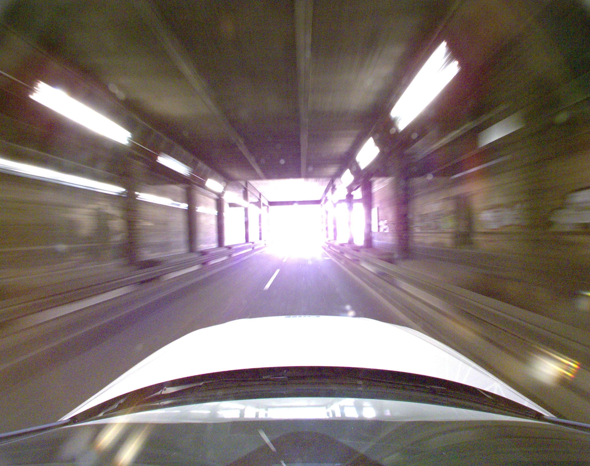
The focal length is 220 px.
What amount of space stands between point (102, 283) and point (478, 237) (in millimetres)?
14755

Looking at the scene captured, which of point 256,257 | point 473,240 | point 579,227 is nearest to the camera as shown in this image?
point 579,227

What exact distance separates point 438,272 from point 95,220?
50.5 feet

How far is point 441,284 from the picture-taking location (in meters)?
3.57

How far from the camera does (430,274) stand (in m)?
4.04

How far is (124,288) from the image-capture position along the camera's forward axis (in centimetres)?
546

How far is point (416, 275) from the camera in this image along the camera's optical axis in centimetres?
436

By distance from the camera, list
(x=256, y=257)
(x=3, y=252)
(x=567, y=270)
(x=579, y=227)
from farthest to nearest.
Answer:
(x=256, y=257)
(x=3, y=252)
(x=579, y=227)
(x=567, y=270)

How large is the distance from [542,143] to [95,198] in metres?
16.4

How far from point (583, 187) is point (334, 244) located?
11326 millimetres

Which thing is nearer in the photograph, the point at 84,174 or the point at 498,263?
the point at 498,263

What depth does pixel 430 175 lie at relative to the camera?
13.0 meters

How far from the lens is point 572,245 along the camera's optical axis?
7245 millimetres

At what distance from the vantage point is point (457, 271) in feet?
12.4

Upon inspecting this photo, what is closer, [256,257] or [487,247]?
[487,247]

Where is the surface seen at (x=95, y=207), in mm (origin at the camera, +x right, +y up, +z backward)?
(-10746, 1250, -11660)

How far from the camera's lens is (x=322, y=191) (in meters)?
25.7

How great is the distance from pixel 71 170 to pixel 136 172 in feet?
22.1

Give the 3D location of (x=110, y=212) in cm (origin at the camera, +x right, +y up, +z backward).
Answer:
(-1078, 108, -1259)

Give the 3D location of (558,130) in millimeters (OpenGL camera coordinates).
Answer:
(3060, 1181, -2607)

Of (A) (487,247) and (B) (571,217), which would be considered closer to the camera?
(B) (571,217)

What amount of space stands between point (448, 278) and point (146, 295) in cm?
665

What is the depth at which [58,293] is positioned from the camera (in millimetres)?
3898
